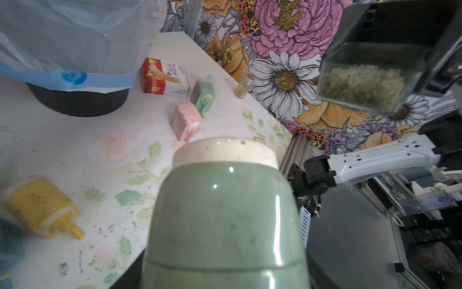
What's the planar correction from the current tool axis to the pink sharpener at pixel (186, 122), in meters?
0.097 meters to the left; 0.059 meters down.
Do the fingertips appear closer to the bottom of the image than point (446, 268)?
No.
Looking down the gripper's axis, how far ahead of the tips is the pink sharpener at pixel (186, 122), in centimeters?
31.7 centimeters.
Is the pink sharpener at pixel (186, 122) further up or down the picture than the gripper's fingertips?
Up.
